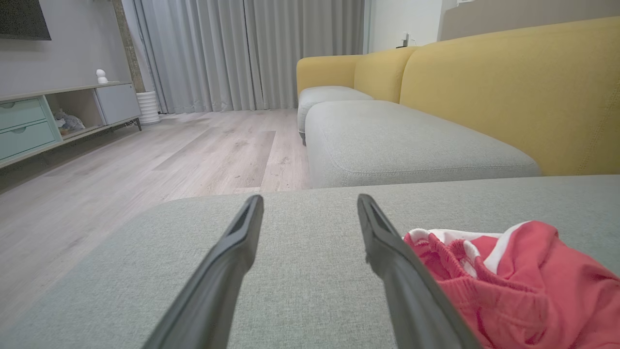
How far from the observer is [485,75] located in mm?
814

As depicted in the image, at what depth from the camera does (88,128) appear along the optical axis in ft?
6.32

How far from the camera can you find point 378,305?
189mm

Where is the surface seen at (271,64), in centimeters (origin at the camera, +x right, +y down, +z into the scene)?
(-52.6, -167.3, 328.8)

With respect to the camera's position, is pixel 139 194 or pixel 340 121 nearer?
pixel 340 121

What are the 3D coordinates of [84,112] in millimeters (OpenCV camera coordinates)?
(-1932, -614, 1943)

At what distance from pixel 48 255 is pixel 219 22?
3.26 meters

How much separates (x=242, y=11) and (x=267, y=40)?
443 millimetres

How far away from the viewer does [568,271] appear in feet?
0.49

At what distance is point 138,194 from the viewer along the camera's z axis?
3.940 feet

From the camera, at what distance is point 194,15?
296.5cm

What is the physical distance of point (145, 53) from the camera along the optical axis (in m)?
3.08

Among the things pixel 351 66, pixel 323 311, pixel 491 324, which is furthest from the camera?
pixel 351 66

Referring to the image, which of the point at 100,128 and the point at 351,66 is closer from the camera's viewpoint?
the point at 100,128

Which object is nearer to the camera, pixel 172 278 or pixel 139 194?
pixel 172 278

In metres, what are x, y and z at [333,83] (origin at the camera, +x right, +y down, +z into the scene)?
(0.277, -1.154, 2.688)

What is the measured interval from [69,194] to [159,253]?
4.819ft

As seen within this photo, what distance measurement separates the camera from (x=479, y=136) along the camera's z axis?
714 mm

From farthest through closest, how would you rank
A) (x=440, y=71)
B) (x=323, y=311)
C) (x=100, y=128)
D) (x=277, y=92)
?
1. (x=277, y=92)
2. (x=100, y=128)
3. (x=440, y=71)
4. (x=323, y=311)

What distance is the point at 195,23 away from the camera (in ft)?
9.84

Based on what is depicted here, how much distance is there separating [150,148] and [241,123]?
0.99m

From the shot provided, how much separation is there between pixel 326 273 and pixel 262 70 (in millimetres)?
3579

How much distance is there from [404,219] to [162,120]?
11.336ft
